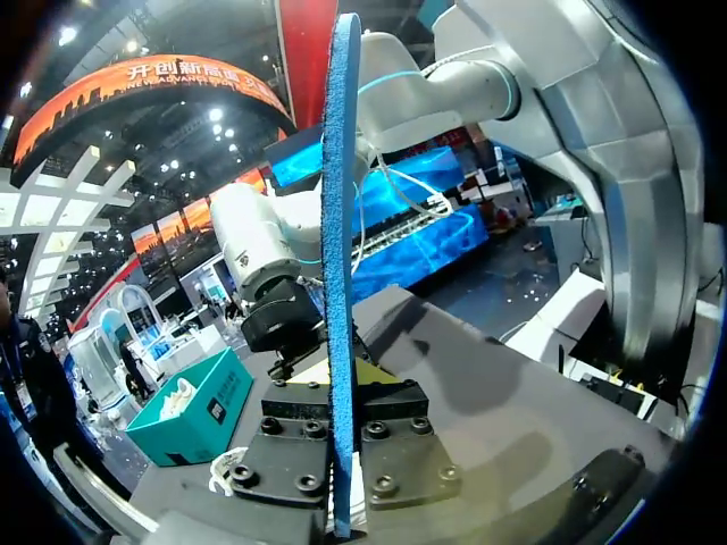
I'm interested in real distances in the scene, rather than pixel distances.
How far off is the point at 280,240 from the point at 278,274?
51mm

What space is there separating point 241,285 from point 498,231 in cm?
366.6

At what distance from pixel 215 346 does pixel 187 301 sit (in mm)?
1744

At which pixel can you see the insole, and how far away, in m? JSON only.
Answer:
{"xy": [339, 285], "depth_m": 0.066}

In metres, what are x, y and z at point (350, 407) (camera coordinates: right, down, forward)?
(-0.002, 0.044, 0.069)

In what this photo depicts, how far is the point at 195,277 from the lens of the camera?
490.4cm

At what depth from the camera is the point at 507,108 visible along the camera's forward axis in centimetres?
29.0

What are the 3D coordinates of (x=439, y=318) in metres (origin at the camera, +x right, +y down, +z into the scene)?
(0.210, 0.118, 0.576)

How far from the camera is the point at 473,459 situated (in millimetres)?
198

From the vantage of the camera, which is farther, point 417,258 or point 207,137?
point 207,137

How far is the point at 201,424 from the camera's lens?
1.167ft

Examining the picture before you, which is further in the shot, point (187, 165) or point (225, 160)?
point (225, 160)

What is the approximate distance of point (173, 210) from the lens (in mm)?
4637

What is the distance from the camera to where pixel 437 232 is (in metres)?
2.519

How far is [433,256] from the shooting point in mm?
2535

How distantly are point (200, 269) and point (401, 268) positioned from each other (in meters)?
4.866

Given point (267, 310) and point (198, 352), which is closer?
point (267, 310)

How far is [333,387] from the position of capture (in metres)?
0.070
